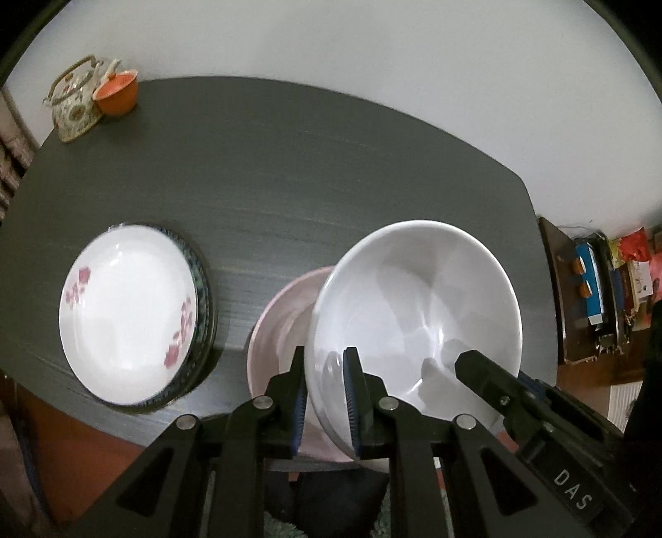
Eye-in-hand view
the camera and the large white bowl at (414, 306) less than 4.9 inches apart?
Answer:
no
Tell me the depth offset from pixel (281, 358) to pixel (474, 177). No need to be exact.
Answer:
5 inches
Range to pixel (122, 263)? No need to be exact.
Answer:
7 inches
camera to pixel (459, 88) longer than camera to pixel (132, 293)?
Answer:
yes
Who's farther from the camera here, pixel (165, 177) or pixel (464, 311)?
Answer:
pixel (165, 177)
